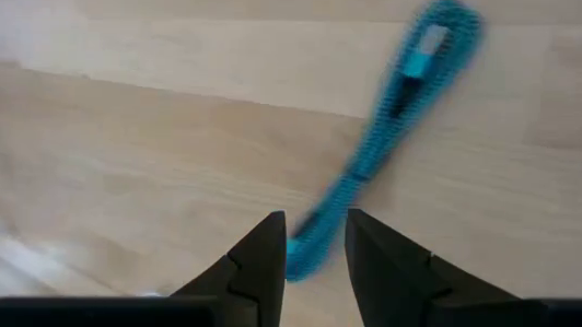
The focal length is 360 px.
- By what amount is the spot at pixel (91, 47) deeper than the spot at pixel (549, 46)?
- Approx. 12.7 cm
- By what amount is the spot at pixel (20, 105) deeper than the spot at pixel (179, 173)?
- Approx. 8.3 cm
- Give me the range from the camera to the spot at pixel (167, 105).
- Approx. 24.3 cm
- How far is the spot at pixel (137, 170) from where the picture was taken?
- Approx. 27.3 cm
- How far does the camera sit from the spot at pixel (158, 212)?
- Approx. 27.2 cm
- Let me check the distance from the spot at pixel (158, 212) to the spot at pixel (137, 170).
- Approx. 3.7 cm
